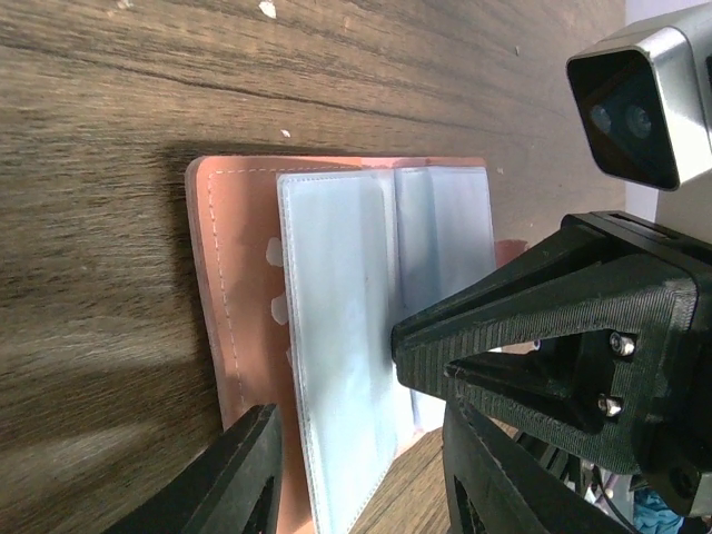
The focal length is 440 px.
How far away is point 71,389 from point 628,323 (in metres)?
0.129

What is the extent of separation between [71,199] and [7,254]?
0.52 inches

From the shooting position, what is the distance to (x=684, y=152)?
0.369 feet

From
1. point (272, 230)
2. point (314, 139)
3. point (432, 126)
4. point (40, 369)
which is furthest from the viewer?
point (432, 126)

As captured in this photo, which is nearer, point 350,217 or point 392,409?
point 350,217

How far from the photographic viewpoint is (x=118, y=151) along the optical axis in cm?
8.1

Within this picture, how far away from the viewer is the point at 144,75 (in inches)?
3.32

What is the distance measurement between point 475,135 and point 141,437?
0.603 ft

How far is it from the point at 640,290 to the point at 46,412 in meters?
0.134

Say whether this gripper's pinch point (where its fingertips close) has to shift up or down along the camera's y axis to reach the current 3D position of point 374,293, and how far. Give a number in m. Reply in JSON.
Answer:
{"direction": "up", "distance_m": 0.028}

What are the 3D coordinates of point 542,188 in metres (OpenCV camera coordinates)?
(0.123, -0.056, 0.294)

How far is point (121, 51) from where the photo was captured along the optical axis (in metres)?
0.081

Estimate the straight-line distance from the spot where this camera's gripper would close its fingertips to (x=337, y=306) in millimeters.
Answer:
31

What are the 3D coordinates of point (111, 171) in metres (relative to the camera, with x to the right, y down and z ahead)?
(-0.046, -0.018, 0.080)

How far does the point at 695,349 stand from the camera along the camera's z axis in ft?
0.381

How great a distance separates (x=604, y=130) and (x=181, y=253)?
130 millimetres

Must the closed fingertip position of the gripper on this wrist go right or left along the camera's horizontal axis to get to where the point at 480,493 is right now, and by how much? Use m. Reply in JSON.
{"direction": "right", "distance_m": 0.020}

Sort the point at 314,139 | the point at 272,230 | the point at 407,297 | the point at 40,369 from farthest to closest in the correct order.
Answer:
the point at 407,297 > the point at 314,139 > the point at 272,230 > the point at 40,369

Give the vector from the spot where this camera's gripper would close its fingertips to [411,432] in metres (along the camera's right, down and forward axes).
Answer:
(0.017, 0.022, 0.058)

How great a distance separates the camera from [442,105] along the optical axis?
180mm

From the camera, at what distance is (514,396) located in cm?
13.7

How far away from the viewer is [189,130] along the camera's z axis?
9.2cm

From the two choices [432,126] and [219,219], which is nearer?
[219,219]

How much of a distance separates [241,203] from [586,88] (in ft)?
0.372

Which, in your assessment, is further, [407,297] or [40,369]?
[407,297]

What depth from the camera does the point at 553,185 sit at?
0.316 meters

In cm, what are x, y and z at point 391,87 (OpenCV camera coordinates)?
(1.1, -6.4, 15.1)
